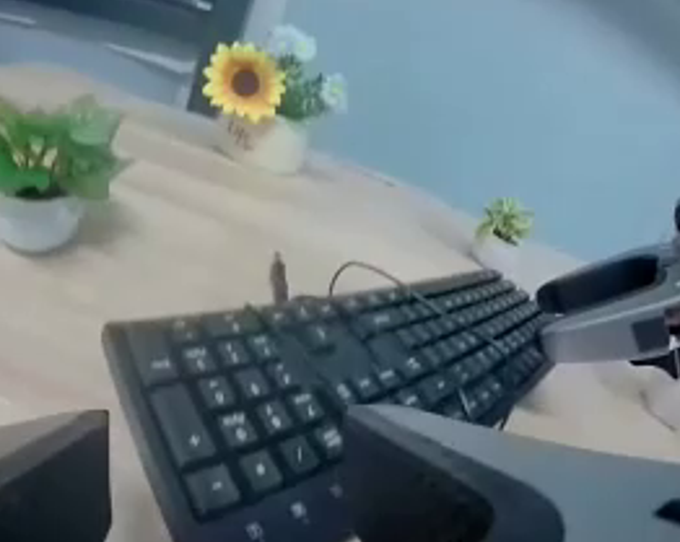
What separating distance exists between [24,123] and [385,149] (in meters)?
0.975

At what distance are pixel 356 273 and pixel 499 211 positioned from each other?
25.2cm

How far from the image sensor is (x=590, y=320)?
237mm

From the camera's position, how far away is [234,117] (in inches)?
18.71

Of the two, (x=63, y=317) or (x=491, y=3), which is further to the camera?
(x=491, y=3)

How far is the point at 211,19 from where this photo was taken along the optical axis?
0.758 meters

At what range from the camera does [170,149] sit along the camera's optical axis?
17.29 inches

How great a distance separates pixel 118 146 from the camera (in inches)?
15.34

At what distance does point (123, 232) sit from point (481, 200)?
1.075 metres

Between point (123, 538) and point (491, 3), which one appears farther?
point (491, 3)

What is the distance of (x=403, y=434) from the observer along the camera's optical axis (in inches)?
3.25

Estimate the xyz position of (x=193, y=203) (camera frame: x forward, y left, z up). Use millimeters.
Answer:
(356, 141, 65)

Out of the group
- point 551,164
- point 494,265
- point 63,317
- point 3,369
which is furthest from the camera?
point 551,164

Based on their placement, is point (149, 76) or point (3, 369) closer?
point (3, 369)

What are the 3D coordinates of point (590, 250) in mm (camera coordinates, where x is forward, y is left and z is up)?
(1272, -843, 50)

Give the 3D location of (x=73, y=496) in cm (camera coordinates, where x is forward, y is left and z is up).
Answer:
(6.8, 5.4, -5.2)

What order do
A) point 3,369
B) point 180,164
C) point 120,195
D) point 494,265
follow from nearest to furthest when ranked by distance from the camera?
point 3,369 → point 120,195 → point 180,164 → point 494,265

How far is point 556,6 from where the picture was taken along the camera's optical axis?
87.1 centimetres

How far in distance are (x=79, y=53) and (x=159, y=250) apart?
979mm

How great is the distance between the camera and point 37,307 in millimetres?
182

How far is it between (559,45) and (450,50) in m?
0.313

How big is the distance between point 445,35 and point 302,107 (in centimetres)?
67.6

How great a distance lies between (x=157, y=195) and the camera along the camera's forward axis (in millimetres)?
339
